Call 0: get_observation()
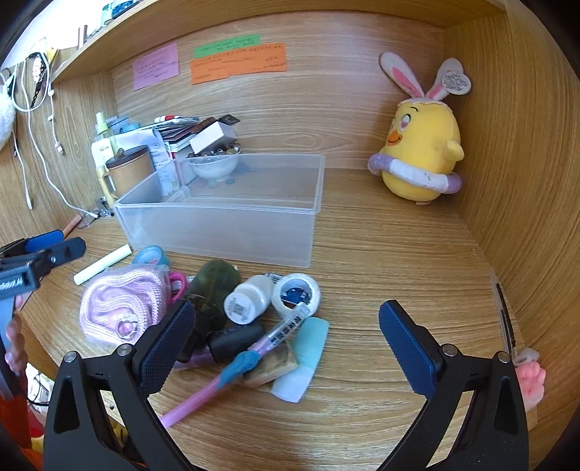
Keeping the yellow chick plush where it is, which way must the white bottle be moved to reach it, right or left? right
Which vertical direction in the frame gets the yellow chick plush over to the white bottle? down
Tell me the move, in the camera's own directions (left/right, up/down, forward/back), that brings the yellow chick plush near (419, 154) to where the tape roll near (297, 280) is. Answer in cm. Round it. left 18 / down 15 / back 7
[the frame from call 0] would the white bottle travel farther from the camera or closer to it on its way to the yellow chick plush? farther
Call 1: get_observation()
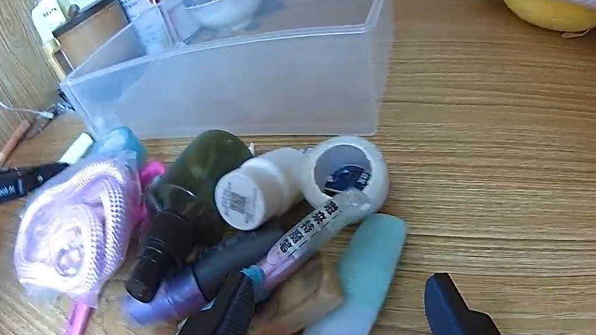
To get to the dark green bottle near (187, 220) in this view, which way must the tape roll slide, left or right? left
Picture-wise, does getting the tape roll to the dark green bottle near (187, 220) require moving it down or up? down
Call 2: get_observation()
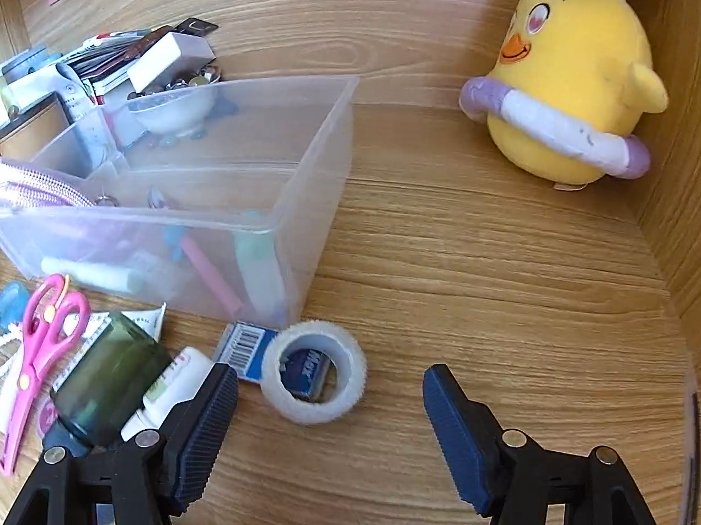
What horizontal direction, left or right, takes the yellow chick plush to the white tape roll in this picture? left
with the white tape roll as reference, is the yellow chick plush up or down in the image up
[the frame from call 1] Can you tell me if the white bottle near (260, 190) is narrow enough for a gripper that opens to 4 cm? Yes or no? yes
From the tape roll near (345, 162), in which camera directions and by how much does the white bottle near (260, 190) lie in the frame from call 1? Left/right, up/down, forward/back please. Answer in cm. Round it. left 3 / down 1 / back 3
